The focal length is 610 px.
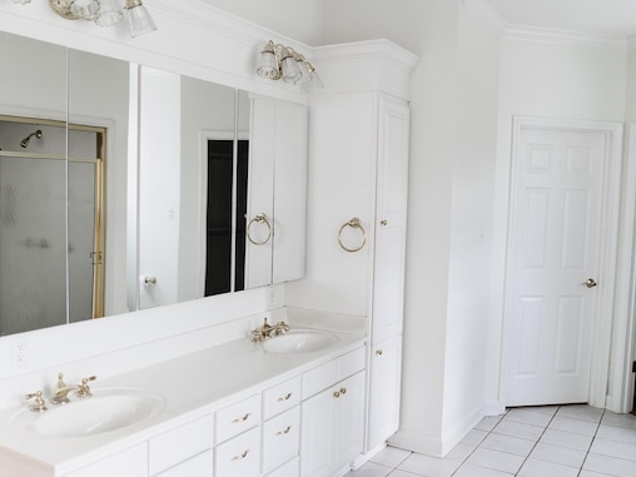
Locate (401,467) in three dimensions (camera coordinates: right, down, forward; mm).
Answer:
(476, 1312, 3515)

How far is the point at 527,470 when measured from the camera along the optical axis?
11.6 ft

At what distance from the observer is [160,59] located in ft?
8.23

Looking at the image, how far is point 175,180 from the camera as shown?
8.63 feet

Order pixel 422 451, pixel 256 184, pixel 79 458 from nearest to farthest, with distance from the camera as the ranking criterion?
pixel 79 458 → pixel 256 184 → pixel 422 451

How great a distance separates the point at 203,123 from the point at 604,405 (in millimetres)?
3738

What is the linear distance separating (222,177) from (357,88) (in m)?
0.96

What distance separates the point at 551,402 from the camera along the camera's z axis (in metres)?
4.69

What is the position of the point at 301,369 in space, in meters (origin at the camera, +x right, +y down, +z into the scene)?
(-0.08, 0.60, 2.80)

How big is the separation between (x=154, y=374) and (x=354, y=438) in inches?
50.8

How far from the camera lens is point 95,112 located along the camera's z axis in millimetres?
2248

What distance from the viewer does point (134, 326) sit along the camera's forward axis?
2575mm

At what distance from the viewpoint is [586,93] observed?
4.54 meters

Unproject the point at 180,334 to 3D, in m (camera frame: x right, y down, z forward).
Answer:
(-0.64, 0.45, 2.83)

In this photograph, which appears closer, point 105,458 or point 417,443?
point 105,458

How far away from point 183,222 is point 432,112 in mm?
1720

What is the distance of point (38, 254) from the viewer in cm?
206

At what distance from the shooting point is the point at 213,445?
7.52 feet

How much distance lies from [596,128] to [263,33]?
9.00ft

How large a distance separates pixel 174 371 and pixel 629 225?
3.52 metres

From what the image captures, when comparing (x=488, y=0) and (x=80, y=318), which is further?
(x=488, y=0)

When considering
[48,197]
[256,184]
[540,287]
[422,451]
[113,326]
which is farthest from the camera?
[540,287]

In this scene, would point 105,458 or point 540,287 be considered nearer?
point 105,458
